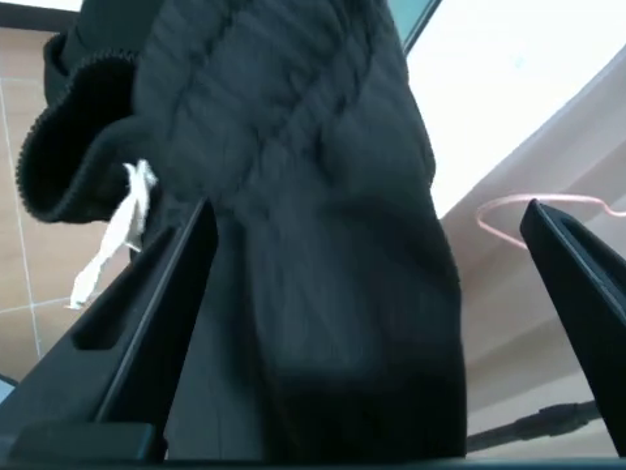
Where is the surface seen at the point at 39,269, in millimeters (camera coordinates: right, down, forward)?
(-713, 90, 1138)

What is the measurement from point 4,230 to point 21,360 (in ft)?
1.190

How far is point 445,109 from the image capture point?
117.1 centimetres

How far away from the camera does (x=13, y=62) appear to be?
1.444 metres

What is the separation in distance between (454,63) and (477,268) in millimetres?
598

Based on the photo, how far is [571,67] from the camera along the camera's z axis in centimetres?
81.7

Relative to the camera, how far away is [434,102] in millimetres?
1204

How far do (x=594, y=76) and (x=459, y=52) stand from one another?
18.16 inches

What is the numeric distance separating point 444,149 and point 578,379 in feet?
2.291

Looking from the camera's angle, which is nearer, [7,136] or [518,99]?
[518,99]

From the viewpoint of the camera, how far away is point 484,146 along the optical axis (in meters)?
1.051

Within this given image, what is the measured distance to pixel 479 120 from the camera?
107.1cm

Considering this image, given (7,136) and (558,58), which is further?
(7,136)

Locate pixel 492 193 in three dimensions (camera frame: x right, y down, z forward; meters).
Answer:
(0.379, -0.087, 0.863)

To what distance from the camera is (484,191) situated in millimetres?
876

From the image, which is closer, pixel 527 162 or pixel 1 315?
pixel 527 162

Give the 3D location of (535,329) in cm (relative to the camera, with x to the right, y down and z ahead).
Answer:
(42.7, 18.2, 77.7)

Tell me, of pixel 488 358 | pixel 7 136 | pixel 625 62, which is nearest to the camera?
pixel 625 62

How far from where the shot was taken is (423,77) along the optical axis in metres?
1.238

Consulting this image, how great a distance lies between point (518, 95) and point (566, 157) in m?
0.285

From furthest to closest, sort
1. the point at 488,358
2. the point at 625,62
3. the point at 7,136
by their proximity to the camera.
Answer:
the point at 7,136
the point at 488,358
the point at 625,62

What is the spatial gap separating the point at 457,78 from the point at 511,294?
2.059 ft

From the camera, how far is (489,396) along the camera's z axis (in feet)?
2.890
